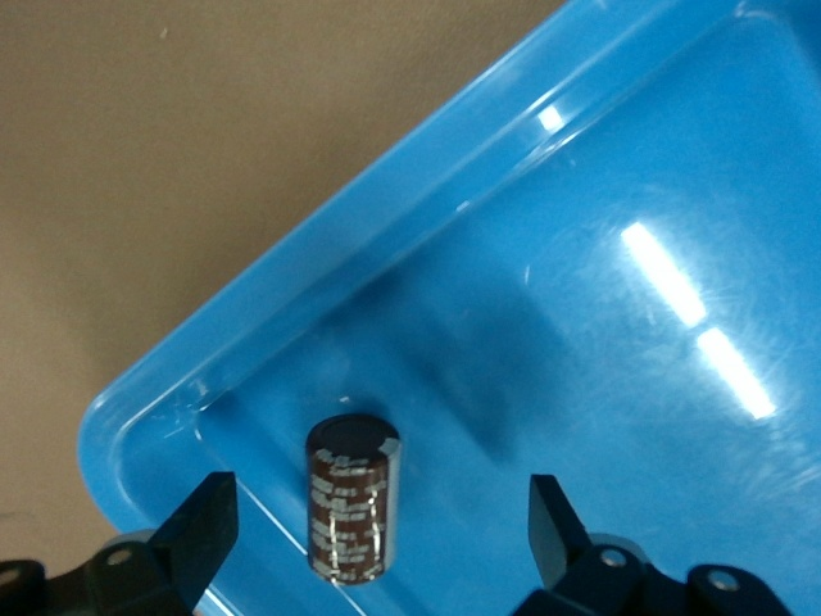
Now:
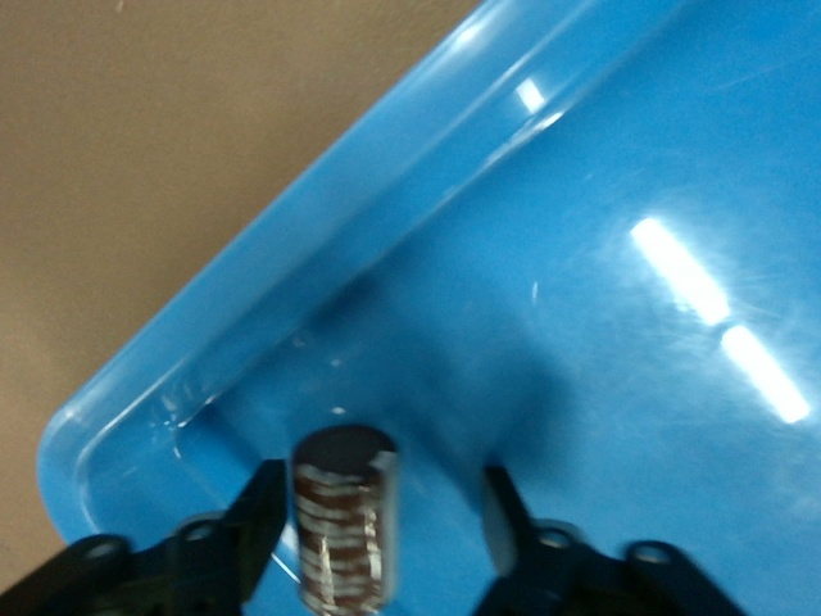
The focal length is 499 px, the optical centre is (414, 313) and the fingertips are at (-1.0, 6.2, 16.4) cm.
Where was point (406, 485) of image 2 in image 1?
[406, 468]
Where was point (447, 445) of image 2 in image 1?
[443, 434]
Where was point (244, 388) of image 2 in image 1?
[262, 377]
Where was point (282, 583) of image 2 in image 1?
[292, 552]
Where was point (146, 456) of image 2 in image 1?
[171, 436]
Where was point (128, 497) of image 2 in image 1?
[156, 472]
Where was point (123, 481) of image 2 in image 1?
[152, 459]
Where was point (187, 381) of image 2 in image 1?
[211, 372]
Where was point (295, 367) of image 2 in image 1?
[311, 360]
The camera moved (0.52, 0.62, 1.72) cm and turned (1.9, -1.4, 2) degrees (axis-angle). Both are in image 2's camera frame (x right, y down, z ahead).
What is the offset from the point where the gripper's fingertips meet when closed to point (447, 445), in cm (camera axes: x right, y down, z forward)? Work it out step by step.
In image 1: (443, 434)
Lens distortion: small
Corrected for the turn = (443, 434) rotated by (-1.9, 1.4, -2) degrees = (460, 451)
Shift in x = 460 - 447 = 13 px
Pixels from centre = 460 - 414 = 46 px
Depth = (focal length * move right - pixels from centre * move ahead) / shift = (499 * 0.52 - 46 * 1.72) / 13 = (259.48 - 79.12) / 13 = 180.36 / 13 = 13.9 cm
Right of the camera = (x - centre x) * depth / focal length = (447 - 414) * 13.9 / 499 = 0.9 cm
Down from the camera = (y - centre y) * depth / focal length = (445 - 313) * 13.9 / 499 = 3.7 cm
From the fingertips = (right, down, depth) - fingertips = (0.9, 3.7, 13.9) - (-1.0, 6.2, 16.4) = (1.9, -2.5, -2.5) cm
If I closed now, would that point be between the fingertips? no
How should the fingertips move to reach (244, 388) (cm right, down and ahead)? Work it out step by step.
In image 1: (262, 377)
Lens distortion: small
Corrected for the turn = (262, 377) rotated by (-1.9, 1.4, -2) degrees = (277, 398)
Shift in x = 277 - 244 = 33 px
Pixels from centre = 277 - 414 = -137 px
Depth = (focal length * move right - pixels from centre * move ahead) / shift = (499 * 0.52 - (-137) * 1.72) / 33 = (259.48 - (-235.64)) / 33 = 495.12 / 33 = 15.0 cm
Right of the camera = (x - centre x) * depth / focal length = (244 - 414) * 15.0 / 499 = -5.1 cm
Down from the camera = (y - centre y) * depth / focal length = (388 - 313) * 15.0 / 499 = 2.3 cm
From the fingertips = (right, down, depth) - fingertips = (-5.1, 2.3, 15.0) - (-1.0, 6.2, 16.4) = (-4.1, -3.9, -1.4) cm
If I closed now, would that point be between the fingertips? no
